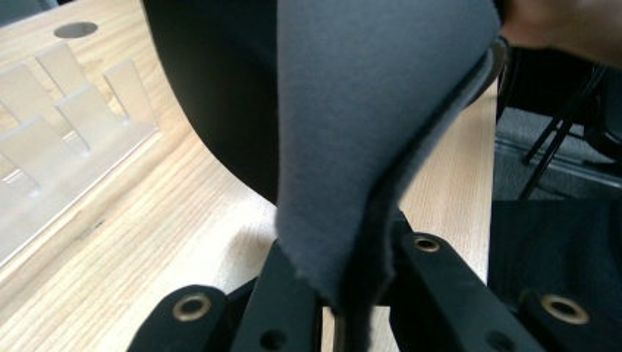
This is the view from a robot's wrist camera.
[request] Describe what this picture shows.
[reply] A dark grey, fabric-like item is bunched up between black gripper fingers above a light wooden table, with a clear slotted plastic rack on the left and part of a hand at the upper right.
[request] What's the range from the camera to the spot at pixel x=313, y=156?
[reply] 63 mm
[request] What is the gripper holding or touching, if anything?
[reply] A dark grey piece of fabric
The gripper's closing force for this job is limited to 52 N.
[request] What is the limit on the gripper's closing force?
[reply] The closing force is limited to 52 N.
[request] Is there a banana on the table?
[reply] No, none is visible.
